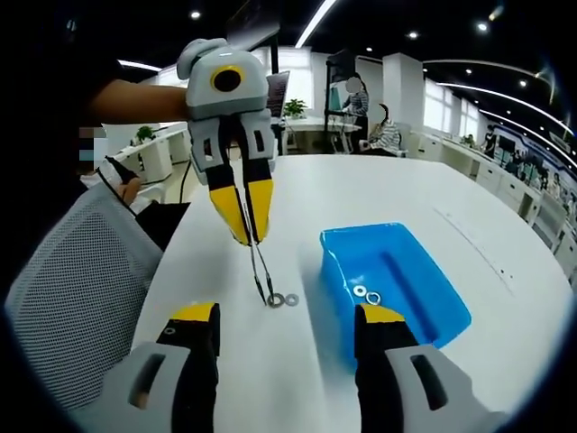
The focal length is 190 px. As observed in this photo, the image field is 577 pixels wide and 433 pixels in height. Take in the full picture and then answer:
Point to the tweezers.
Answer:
[269,282]

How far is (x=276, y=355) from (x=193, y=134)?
220 millimetres

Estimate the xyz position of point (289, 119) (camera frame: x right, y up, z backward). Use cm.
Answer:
(-0.4, 152.1, -259.7)

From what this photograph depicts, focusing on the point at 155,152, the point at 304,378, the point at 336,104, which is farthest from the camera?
the point at 155,152

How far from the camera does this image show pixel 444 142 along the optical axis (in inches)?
81.22

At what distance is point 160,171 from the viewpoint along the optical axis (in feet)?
8.780

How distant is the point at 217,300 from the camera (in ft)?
0.644

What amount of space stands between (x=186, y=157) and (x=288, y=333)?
4261mm

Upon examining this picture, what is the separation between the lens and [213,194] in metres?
0.137

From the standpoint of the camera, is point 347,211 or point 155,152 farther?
point 155,152

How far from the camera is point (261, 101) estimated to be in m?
0.155

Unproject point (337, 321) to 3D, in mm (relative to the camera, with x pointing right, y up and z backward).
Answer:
(50, -106, -175)

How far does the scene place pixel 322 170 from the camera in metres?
0.562

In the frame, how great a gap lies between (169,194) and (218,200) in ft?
8.722

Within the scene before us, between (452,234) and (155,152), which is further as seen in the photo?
(155,152)

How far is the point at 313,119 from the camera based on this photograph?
2.570m

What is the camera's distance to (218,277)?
0.227m

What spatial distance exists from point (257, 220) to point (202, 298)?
13.5 cm
